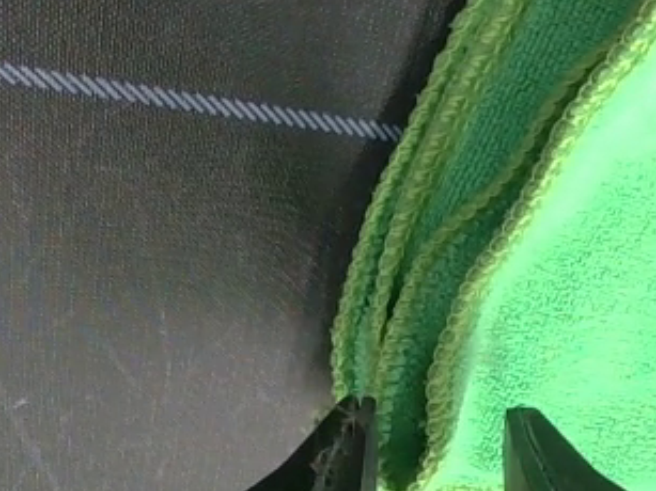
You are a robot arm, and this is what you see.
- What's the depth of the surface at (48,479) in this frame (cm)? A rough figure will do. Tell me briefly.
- The distance from the camera to the surface at (48,479) is 17 centimetres.
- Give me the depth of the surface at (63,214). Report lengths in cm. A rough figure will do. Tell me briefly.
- The surface at (63,214) sits 14 centimetres from the camera.
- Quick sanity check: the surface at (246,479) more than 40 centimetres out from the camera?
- no
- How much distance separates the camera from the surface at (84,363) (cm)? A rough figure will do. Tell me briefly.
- The surface at (84,363) has a depth from the camera of 16 centimetres.
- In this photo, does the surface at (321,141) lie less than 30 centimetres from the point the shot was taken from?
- yes
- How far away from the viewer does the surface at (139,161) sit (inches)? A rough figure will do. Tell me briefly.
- From where the picture was taken, the surface at (139,161) is about 6 inches away.
